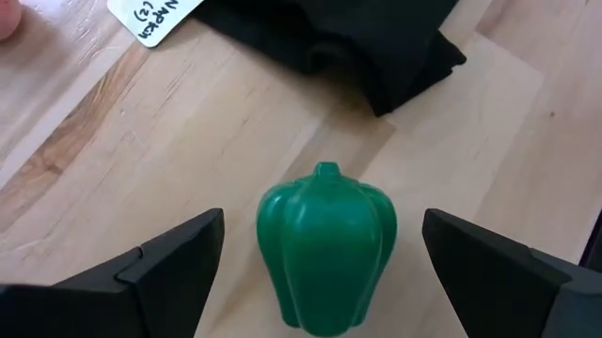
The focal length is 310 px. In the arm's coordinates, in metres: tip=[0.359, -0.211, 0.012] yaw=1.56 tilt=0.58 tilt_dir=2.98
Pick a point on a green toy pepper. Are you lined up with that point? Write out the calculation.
Green toy pepper: pixel (326, 222)
Spot straight below the gripper: (331, 225)
Gap right in the image ≈ -0.005 m
Gap up in the image ≈ 0.000 m
Image right, in the arm's axes = (cos(yaw), sin(yaw)) = (cos(1.56), sin(1.56)) = (0.011, 1.000)
Image up, in the arm's axes = (-sin(yaw), cos(yaw)) = (-1.000, 0.011)
Move = gap right × image right + gap up × image up = -0.005 × (0.011, 1.000) + 0.000 × (-1.000, 0.011) = (0.000, -0.005) m
Goal = tip + move = (0.359, -0.211) + (0.000, -0.005) = (0.359, -0.216) m
Distance to move = √(0.000² + (-0.005)²) = 0.005 m
Lined up (within 0.02 m)? 0.005 < 0.02, so yes
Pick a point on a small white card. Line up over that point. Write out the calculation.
Small white card: pixel (151, 17)
Spot straight below the gripper: (331, 225)
Gap right in the image ≈ -0.080 m
Gap up in the image ≈ 0.096 m
Image right, in the arm's axes = (cos(yaw), sin(yaw)) = (cos(1.56), sin(1.56)) = (0.011, 1.000)
Image up, in the arm's axes = (-sin(yaw), cos(yaw)) = (-1.000, 0.011)
Move = gap right × image right + gap up × image up = -0.080 × (0.011, 1.000) + 0.096 × (-1.000, 0.011) = (-0.097, -0.079) m
Goal = tip + move = (0.359, -0.211) + (-0.097, -0.079) = (0.262, -0.290) m
Distance to move = √((-0.097)² + (-0.079)²) = 0.125 m
Lined up already (within 0.02 m)? 0.125 ≥ 0.02, so no
